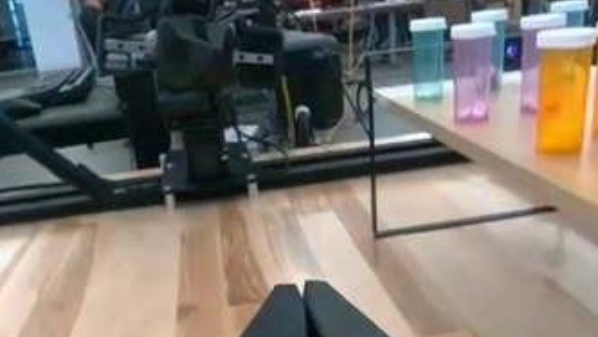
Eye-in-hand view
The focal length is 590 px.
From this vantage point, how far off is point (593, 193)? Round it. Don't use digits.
Forty centimetres
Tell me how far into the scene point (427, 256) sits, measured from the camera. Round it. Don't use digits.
Fifty-one centimetres
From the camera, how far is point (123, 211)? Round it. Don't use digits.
Sixty-eight centimetres
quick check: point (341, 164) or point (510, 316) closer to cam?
Point (510, 316)
